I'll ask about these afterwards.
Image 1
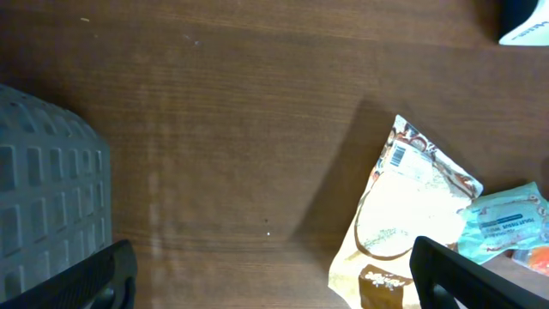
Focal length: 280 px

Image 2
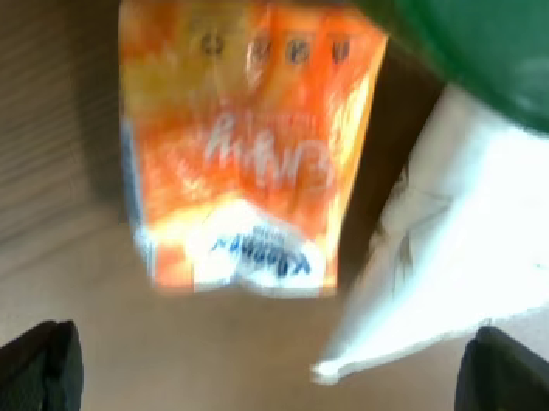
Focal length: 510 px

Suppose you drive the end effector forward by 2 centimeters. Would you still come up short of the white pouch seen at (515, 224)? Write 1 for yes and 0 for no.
1
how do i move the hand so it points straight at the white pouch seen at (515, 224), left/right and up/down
6.0 centimeters to the right; 0.9 centimeters up
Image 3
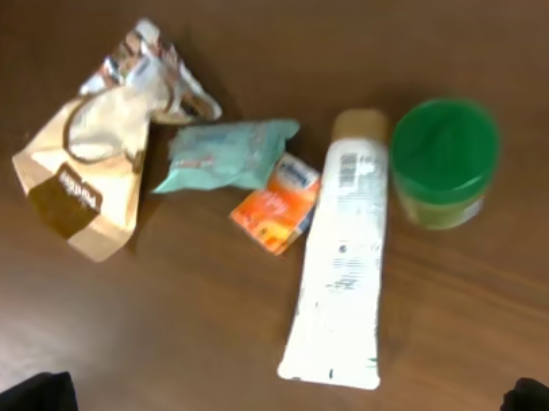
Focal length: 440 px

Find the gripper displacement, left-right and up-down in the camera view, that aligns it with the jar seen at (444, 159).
10.2 centimeters to the right; 0.3 centimeters up
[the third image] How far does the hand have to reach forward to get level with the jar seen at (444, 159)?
20.2 centimeters
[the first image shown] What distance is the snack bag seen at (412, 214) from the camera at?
32.2 centimeters
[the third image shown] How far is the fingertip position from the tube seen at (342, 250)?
23.9 centimeters
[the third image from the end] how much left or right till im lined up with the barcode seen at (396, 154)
14.0 centimeters to the right
